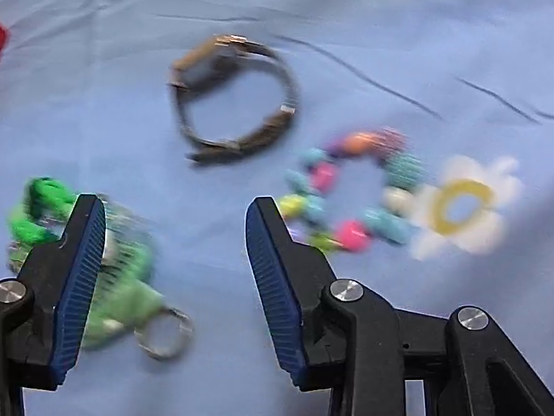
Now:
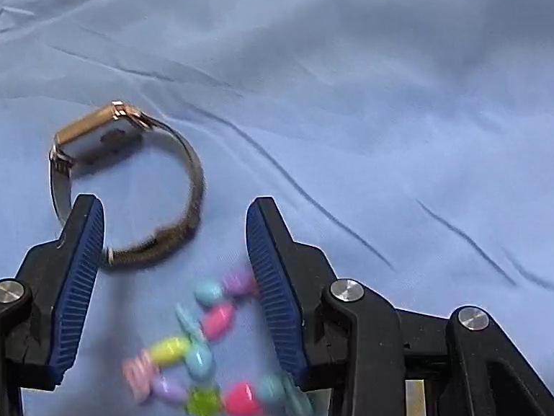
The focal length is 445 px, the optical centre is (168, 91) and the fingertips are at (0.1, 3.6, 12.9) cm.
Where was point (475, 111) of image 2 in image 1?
[486, 15]
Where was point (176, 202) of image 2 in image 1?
[274, 104]
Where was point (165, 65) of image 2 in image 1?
[250, 10]
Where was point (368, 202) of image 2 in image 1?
[420, 81]
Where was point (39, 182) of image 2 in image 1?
[159, 110]
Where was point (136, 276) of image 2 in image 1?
[255, 157]
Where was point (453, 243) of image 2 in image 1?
[486, 100]
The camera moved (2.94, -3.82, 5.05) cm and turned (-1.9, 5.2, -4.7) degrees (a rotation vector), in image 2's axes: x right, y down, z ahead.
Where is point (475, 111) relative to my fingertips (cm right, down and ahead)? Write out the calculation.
In image 1: (486, 15)
Lens distortion: too large to triangulate
Estimated depth ≈ 13.3 cm
Right of the camera ≈ 11.1 cm
Down from the camera ≈ 0.7 cm
From the fingertips = (right, down, depth) - fingertips = (11.1, 0.7, 13.3) - (0.1, 3.6, 12.9) = (11.0, -2.9, 0.4) cm
Between the fingers? no
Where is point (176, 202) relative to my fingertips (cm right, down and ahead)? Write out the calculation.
In image 1: (274, 104)
Lens distortion: small
Corrected for the turn = (274, 104) rotated by (1.9, -5.2, 4.7) degrees = (231, 96)
Disparity in y = 96 - 202 = -106 px
Pixels from centre = 96 - 91 = 5 px
Depth = (focal length × move down - pixels from centre × move ahead) / disparity = (445 × (-3.82) - 5 × 5.05) / (-106) = (-1699.9 - 25.25) / (-106) = -1725.15 / (-106) = 16.3 cm
Right of the camera = (x - centre x) × depth / focal length = (176 - 168) × 16.3 / 445 = 0.3 cm
Down from the camera = (y - centre y) × depth / focal length = (202 - 91) × 16.3 / 445 = 4.1 cm
From the fingertips = (right, down, depth) - fingertips = (0.3, 4.1, 16.3) - (0.1, 3.6, 12.9) = (0.2, 0.5, 3.4) cm
Between the fingers? no
